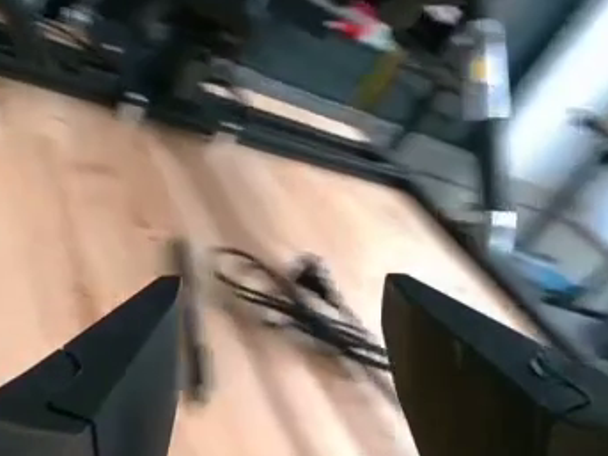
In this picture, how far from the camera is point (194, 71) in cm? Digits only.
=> 53.9
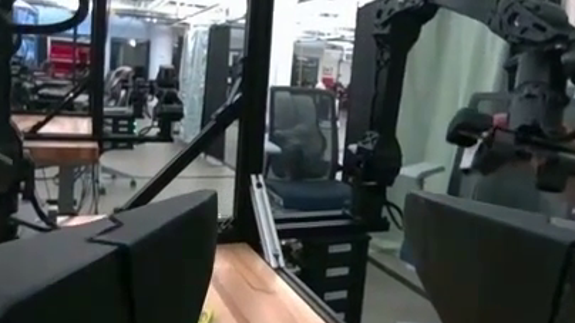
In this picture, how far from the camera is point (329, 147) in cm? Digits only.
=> 313.3
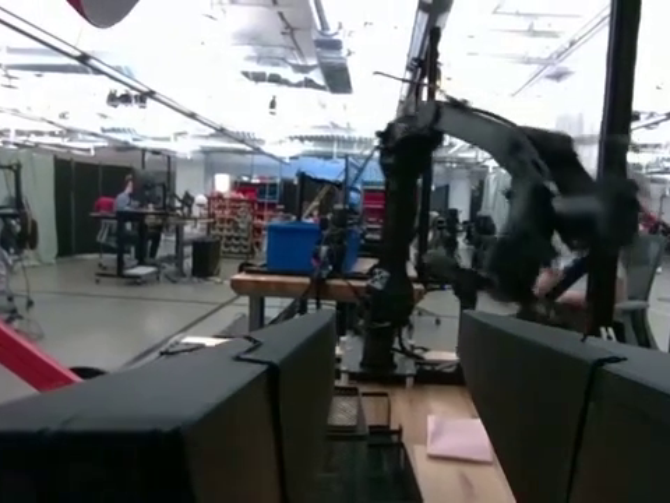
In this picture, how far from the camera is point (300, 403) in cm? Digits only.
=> 7.5
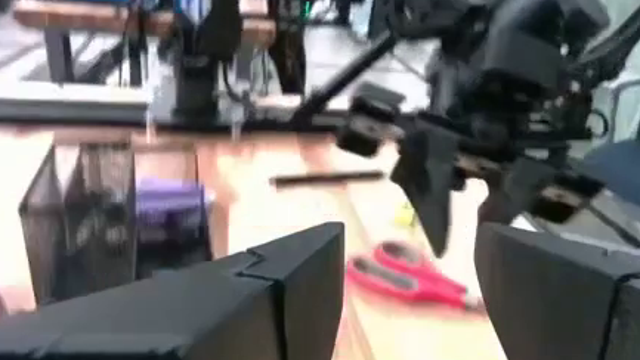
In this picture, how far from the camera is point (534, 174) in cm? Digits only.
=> 29.7
